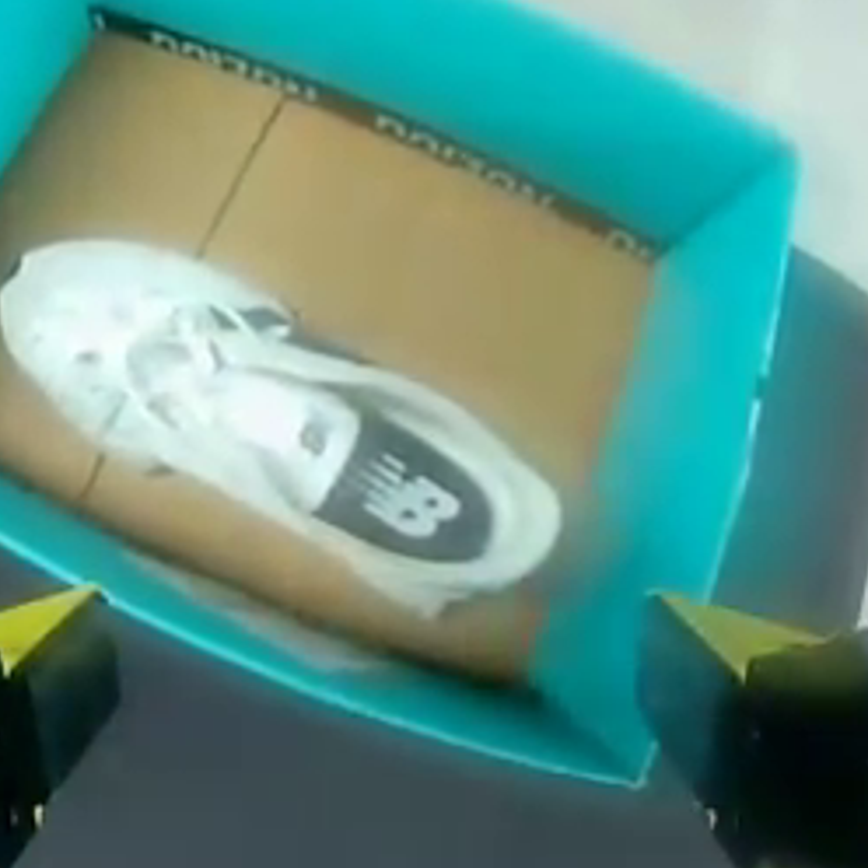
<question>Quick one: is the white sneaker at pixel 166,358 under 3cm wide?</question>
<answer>no</answer>
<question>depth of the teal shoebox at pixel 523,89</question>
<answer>about 34.8cm</answer>
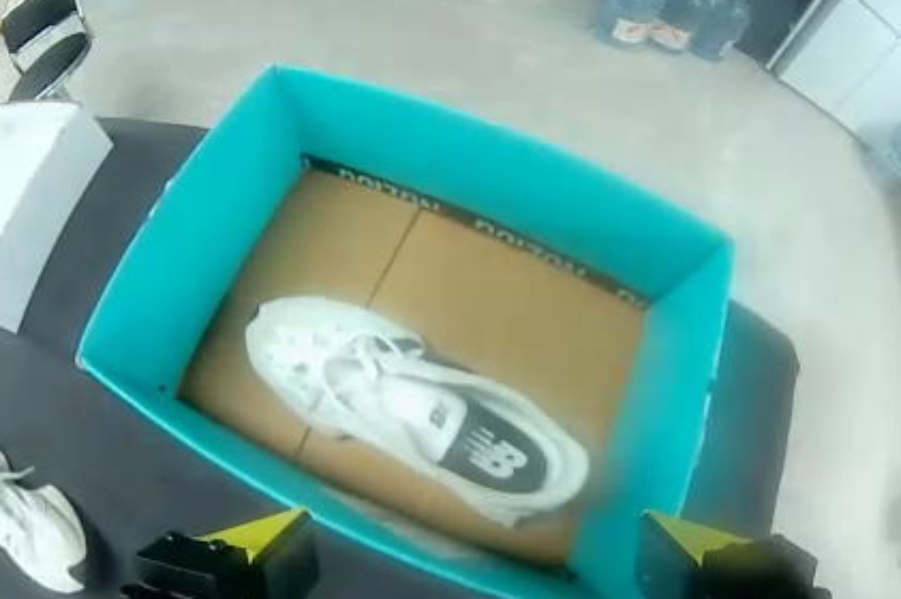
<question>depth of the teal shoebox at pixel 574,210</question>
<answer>about 35.2cm</answer>
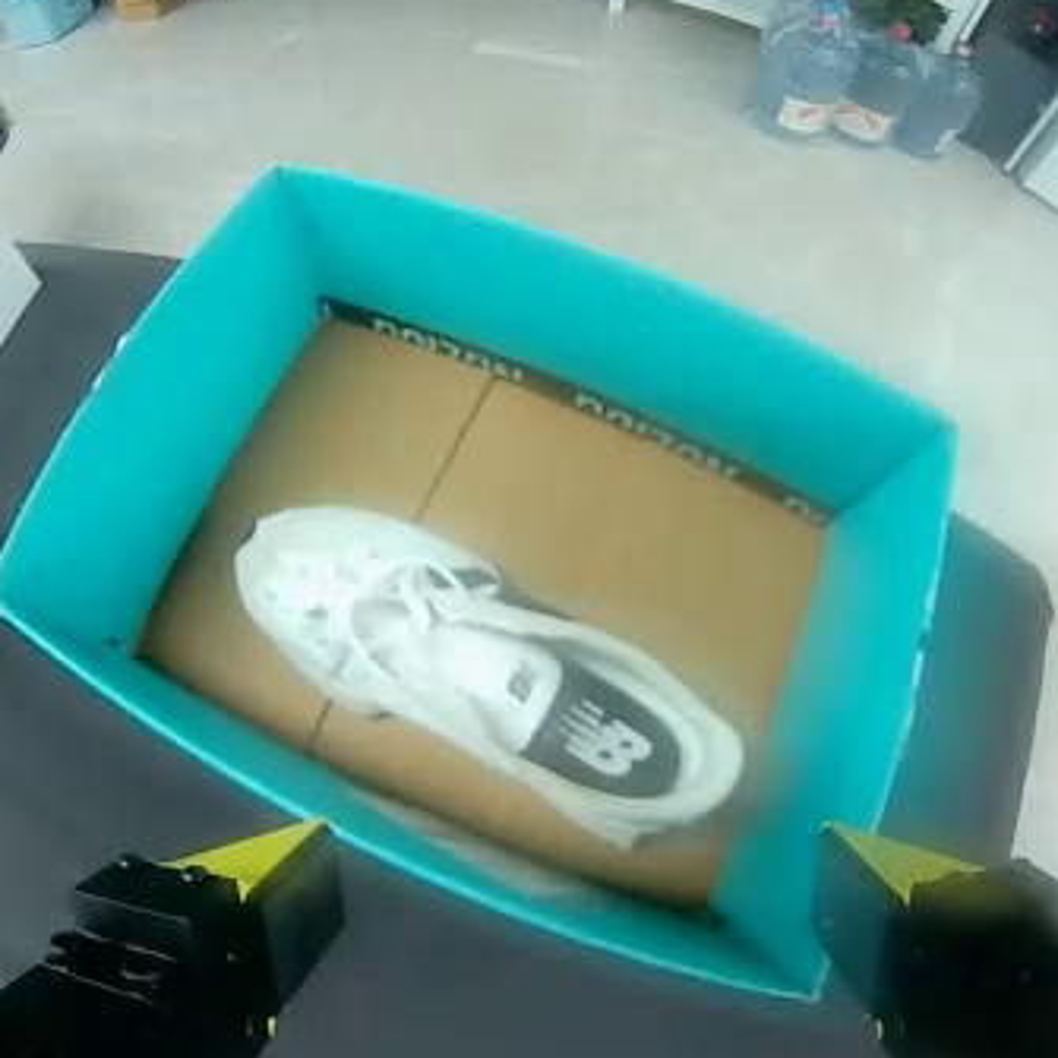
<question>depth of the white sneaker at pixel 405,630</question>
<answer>about 30.8cm</answer>
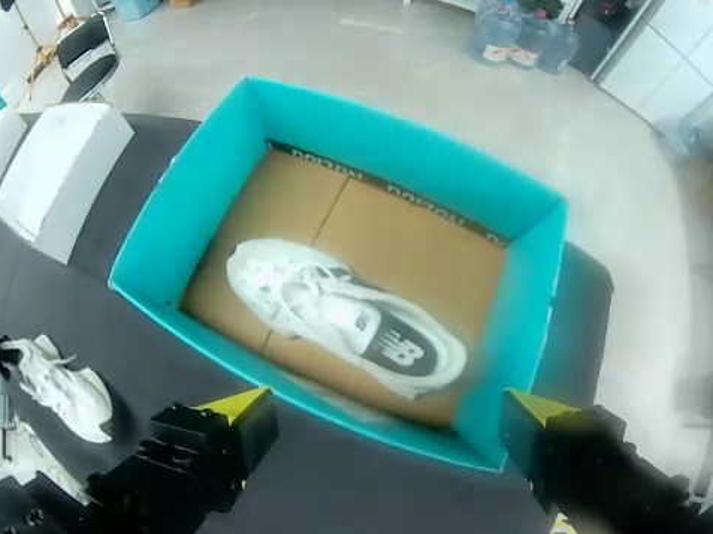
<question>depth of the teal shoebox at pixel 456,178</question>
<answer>about 35.1cm</answer>
